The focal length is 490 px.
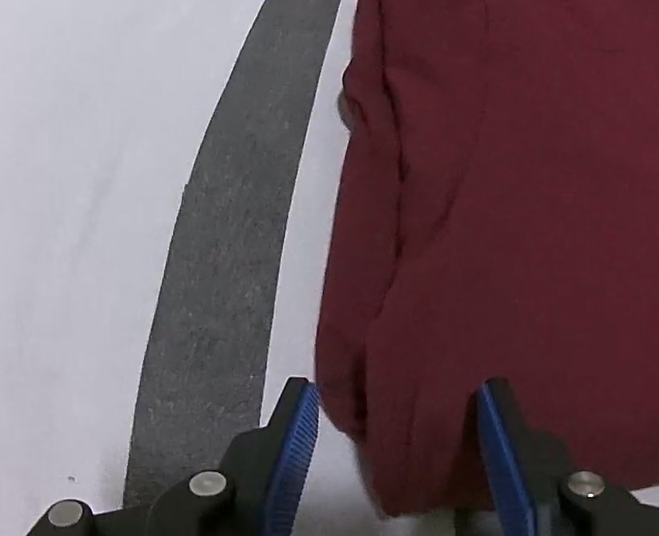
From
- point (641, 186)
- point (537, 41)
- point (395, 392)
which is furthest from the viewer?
point (537, 41)

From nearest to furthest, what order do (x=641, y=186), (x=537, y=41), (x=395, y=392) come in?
(x=395, y=392) < (x=641, y=186) < (x=537, y=41)

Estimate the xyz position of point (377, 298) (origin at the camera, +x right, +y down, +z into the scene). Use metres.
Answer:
(0.014, 0.009, 0.145)

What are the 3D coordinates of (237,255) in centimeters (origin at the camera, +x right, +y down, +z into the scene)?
(-3.1, -0.4, 16.2)

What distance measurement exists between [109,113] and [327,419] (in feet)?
0.500

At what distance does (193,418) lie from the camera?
13.8 centimetres

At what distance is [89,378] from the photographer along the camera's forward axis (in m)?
0.141

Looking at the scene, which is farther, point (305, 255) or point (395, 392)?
point (305, 255)

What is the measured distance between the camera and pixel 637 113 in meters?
0.182

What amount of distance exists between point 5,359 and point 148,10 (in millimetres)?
185

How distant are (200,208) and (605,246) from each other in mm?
140

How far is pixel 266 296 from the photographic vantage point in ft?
0.512

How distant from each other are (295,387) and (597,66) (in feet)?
0.658

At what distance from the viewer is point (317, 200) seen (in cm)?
17.4

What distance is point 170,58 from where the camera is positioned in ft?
0.672

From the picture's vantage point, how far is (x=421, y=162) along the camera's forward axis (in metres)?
0.158

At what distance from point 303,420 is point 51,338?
97mm

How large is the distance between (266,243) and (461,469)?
0.094m

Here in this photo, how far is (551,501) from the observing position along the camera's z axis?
0.228 feet

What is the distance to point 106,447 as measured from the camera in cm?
13.1

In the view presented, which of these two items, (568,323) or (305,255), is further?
(305,255)

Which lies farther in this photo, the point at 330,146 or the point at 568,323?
the point at 330,146

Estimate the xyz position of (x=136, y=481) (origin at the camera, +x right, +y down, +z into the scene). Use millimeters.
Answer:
(-59, 62, 128)
